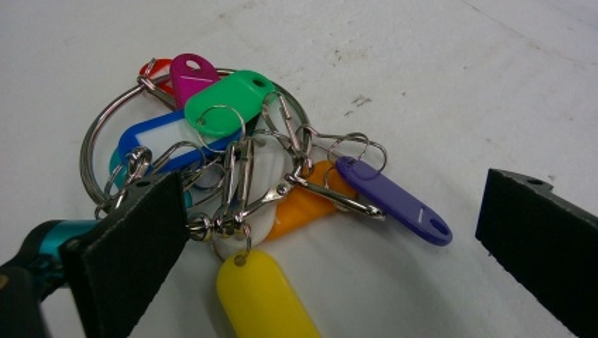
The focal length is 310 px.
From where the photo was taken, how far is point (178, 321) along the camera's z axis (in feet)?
0.326

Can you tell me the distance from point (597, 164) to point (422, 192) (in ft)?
0.248

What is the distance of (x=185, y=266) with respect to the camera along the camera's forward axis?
10.8 cm

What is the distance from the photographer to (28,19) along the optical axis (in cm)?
18.0

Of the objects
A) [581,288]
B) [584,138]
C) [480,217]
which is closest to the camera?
[581,288]

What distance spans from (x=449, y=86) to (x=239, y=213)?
11.7 centimetres

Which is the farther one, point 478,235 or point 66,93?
point 66,93

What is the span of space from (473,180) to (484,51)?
0.265 feet

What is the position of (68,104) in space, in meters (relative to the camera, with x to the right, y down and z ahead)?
(-0.111, -0.031, 0.147)

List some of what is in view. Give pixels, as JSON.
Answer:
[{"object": "big metal ring", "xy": [299, 106]}]

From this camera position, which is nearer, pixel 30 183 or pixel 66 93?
pixel 30 183

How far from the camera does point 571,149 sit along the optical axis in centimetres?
12.9

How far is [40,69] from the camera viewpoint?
0.522 feet

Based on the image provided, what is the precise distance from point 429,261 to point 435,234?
13 mm

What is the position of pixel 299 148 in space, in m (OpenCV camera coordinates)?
(0.000, -0.008, 0.124)

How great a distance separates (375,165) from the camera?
12.7 centimetres

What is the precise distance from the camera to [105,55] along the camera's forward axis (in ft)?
0.538

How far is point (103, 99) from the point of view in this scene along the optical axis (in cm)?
14.9
